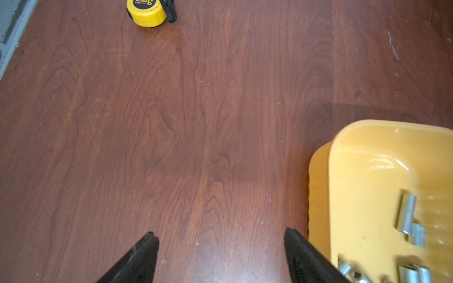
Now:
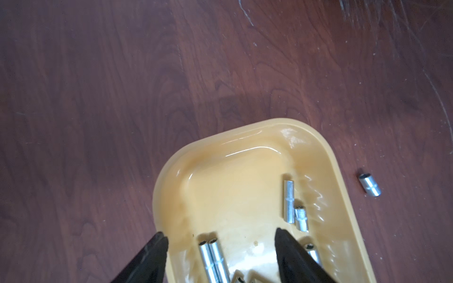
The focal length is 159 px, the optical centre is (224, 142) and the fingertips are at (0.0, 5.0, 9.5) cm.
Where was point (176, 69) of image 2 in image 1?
[325, 70]
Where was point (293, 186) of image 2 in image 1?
[414, 201]
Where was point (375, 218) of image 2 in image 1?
out of view
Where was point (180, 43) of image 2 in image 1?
[333, 52]
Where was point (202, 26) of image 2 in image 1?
[355, 46]
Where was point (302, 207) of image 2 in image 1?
[421, 224]
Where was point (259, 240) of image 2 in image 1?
[367, 237]
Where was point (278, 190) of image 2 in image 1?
[394, 201]
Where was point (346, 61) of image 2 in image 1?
out of view
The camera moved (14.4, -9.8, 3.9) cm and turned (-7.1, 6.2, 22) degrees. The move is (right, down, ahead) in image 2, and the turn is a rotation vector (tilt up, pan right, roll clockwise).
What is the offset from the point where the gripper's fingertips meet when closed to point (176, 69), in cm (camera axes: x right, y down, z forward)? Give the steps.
Same point in image 1: (325, 70)
Lens distortion: small
Without the rotation = (325, 70) rotated by (7.1, -6.2, -22) degrees = (271, 18)
Disparity in x = 271 - 176 = 95 px
Pixels from centre = 271 - 224 = 47 px
Depth = (focal length × move right - pixels from centre × move ahead) / disparity = (159 × 14.4 - 47 × 3.9) / 95 = (2289.6 - 183.3) / 95 = 2106.3 / 95 = 22.2 cm
Right of the camera ≈ -6.7 cm
Down from the camera ≈ -9.6 cm
Offset = (right, down, depth) - fingertips = (-6.7, -9.6, 22.2) - (0.0, 5.0, 9.5) = (-6.7, -14.6, 12.7) cm
Would closing now pinch that exact spot? no
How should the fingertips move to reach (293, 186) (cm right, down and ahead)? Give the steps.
Same point in image 1: (414, 201)
Lens distortion: small
Without the rotation = (414, 201) rotated by (7.1, -6.2, -22) degrees = (379, 112)
Disparity in x = 379 - 293 = 86 px
Pixels from centre = 379 - 224 = 155 px
Depth = (focal length × move right - pixels from centre × move ahead) / disparity = (159 × 14.4 - 155 × 3.9) / 86 = (2289.6 - 604.5) / 86 = 1685.1 / 86 = 19.6 cm
Right of the camera ≈ 8.6 cm
Down from the camera ≈ 5.1 cm
Offset = (right, down, depth) - fingertips = (8.6, 5.1, 19.6) - (0.0, 5.0, 9.5) = (8.6, 0.1, 10.1) cm
Would closing now pinch that exact spot? no
